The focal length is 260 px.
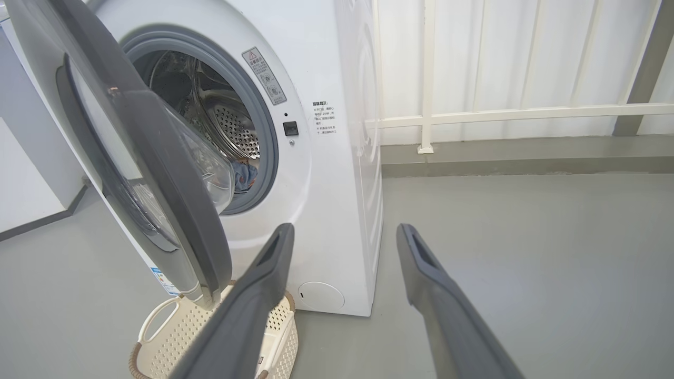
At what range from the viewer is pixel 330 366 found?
494mm

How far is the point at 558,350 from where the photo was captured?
17.70 inches

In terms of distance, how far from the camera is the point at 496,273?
2.071ft

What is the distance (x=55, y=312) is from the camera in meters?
0.719

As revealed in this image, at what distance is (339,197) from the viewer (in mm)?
410

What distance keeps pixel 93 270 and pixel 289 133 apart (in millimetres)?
987

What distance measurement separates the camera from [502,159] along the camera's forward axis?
106.2 cm

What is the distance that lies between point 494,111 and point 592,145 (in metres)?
0.466

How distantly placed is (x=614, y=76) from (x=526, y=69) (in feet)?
1.106

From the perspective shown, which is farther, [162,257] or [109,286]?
[109,286]

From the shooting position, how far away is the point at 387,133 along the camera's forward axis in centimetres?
122.6

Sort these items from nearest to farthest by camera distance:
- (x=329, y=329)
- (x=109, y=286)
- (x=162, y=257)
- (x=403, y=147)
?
(x=162, y=257) < (x=329, y=329) < (x=109, y=286) < (x=403, y=147)

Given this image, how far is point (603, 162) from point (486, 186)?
48.6 centimetres

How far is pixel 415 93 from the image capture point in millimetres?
1078

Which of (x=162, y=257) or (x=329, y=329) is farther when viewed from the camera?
(x=329, y=329)

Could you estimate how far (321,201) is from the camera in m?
0.422

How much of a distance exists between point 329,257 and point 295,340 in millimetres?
180

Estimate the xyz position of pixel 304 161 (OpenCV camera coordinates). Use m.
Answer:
(-0.049, -0.040, 0.411)

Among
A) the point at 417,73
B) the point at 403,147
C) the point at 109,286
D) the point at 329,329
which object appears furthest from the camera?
the point at 403,147

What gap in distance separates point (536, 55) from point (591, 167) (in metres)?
0.508

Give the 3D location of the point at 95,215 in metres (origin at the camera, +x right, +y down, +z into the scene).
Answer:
(-1.227, 0.145, 1.283)

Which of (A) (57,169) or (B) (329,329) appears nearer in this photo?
(B) (329,329)

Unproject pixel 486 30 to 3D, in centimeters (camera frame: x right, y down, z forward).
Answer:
(57.1, -58.5, 94.2)
